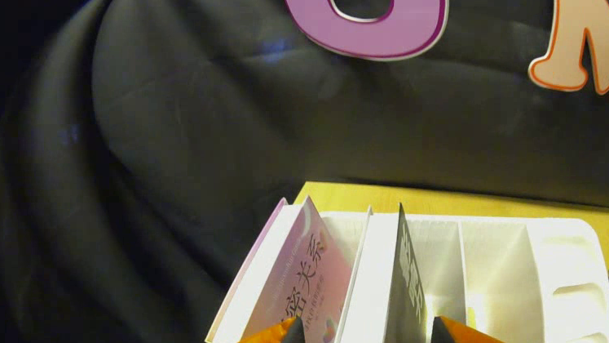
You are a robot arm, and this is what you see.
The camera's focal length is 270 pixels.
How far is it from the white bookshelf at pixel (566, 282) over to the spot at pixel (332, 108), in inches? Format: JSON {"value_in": 17.0}
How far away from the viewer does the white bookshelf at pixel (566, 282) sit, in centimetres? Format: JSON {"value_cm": 13.5}
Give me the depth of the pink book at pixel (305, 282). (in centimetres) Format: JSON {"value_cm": 20.1}
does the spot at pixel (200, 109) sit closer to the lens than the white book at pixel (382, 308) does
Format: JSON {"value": false}
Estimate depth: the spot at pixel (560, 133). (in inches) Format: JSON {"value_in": 11.0}
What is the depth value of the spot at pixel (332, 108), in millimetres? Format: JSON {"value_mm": 428}
